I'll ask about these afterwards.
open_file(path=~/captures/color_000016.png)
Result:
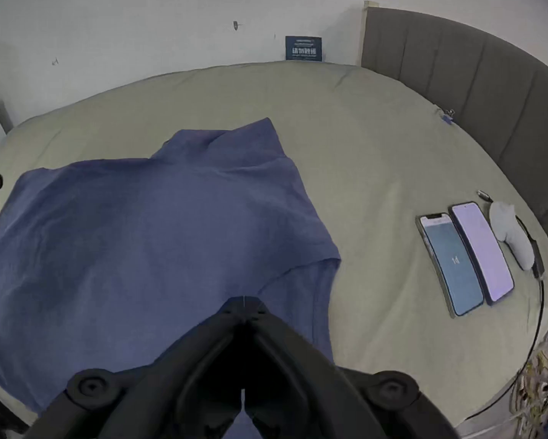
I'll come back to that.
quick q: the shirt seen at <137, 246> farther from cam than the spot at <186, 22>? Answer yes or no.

no

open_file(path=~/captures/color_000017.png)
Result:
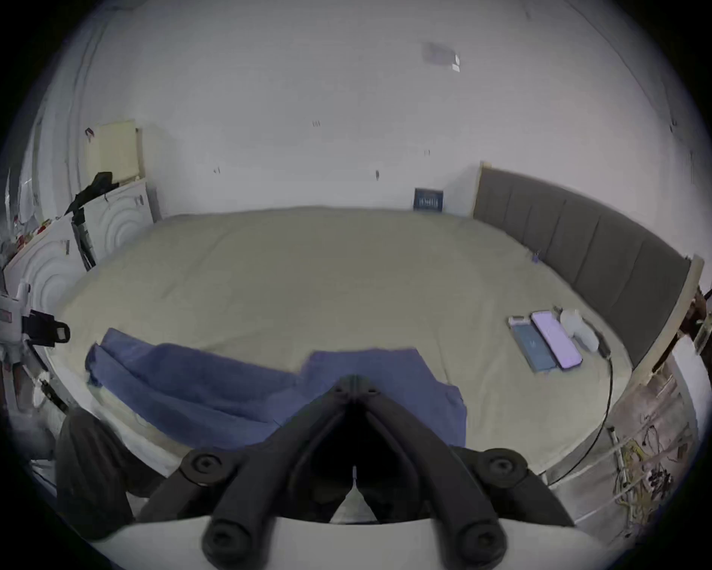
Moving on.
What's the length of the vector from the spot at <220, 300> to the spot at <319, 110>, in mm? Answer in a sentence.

My estimate is 1059 mm.

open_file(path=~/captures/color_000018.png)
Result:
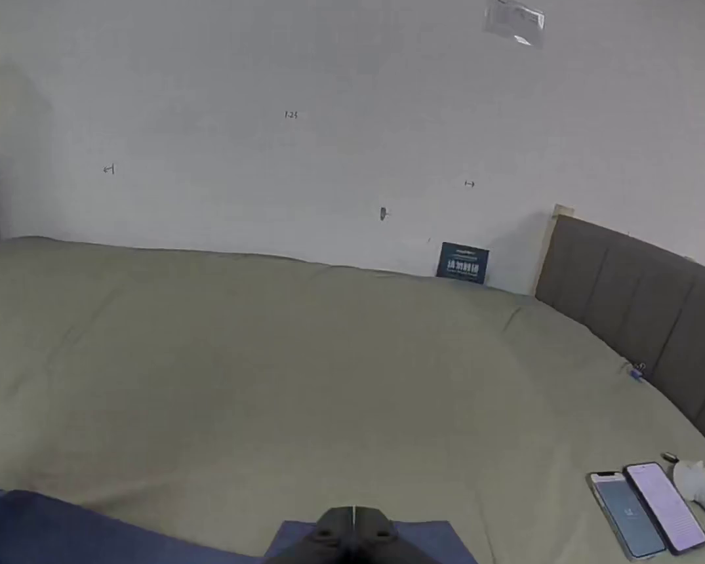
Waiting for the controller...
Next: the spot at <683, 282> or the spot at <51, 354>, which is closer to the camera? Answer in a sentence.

I'd say the spot at <51, 354>.

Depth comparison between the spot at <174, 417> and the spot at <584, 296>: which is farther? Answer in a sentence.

The spot at <584, 296> is further.

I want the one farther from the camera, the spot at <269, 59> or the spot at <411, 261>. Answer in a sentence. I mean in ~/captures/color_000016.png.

The spot at <269, 59> is the more distant one.

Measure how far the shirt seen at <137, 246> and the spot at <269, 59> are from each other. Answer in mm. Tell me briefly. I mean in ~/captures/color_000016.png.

Close to 986 mm.

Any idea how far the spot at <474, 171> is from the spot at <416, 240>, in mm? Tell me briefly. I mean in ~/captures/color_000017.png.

Close to 720 mm.

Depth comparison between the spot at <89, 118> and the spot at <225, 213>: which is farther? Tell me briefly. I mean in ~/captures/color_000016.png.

Looks like the spot at <89, 118>.

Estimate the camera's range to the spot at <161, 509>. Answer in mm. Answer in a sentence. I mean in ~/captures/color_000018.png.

The spot at <161, 509> sits about 266 mm away.

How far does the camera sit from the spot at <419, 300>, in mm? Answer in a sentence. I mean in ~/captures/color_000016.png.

I'd say 194 mm.

